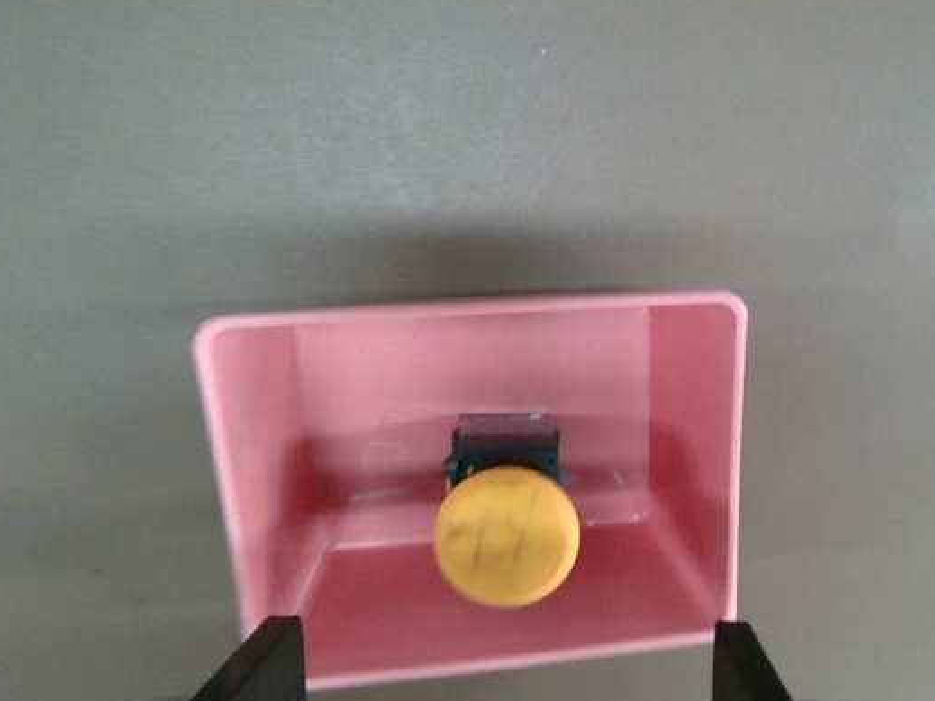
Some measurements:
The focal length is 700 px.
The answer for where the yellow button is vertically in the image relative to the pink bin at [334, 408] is down.
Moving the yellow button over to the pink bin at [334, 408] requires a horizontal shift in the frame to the left.
